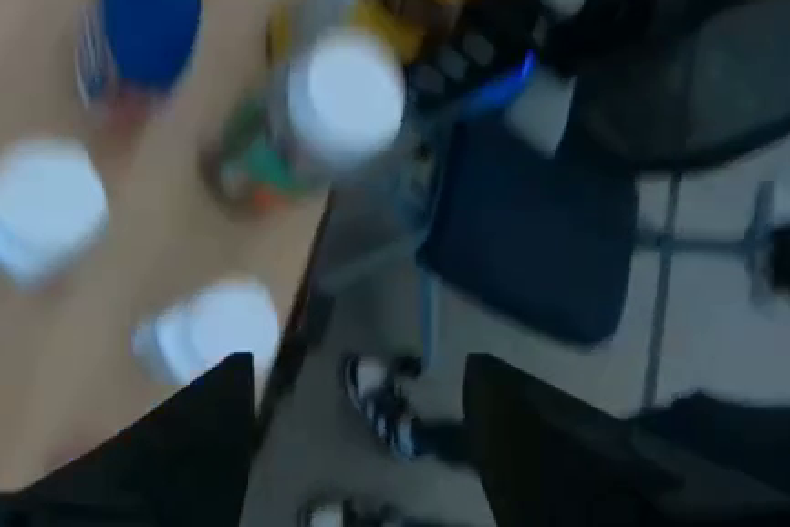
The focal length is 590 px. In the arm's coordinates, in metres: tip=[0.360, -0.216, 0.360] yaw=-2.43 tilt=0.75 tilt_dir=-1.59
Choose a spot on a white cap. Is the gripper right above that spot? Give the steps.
White cap: at (345, 81)
Where the gripper would land: (96, 389)
Gap right in the picture ≈ 0.066 m
Gap up in the picture ≈ 0.129 m
Picture right, in the arm's axes = (cos(yaw), sin(yaw)) = (cos(-2.43), sin(-2.43)) = (-0.757, -0.653)
Picture up, in the arm's axes = (-sin(yaw), cos(yaw)) = (0.653, -0.757)
Move = gap right × picture right + gap up × picture up = 0.066 × (-0.757, -0.653) + 0.129 × (0.653, -0.757) = (0.034, -0.141) m
Target = tip + move = (0.360, -0.216) + (0.034, -0.141) = (0.394, -0.357) m
Length of the move = √(0.034² + (-0.141)²) = 0.145 m
Lined up (within 0.02 m)? 0.145 ≥ 0.02, so no
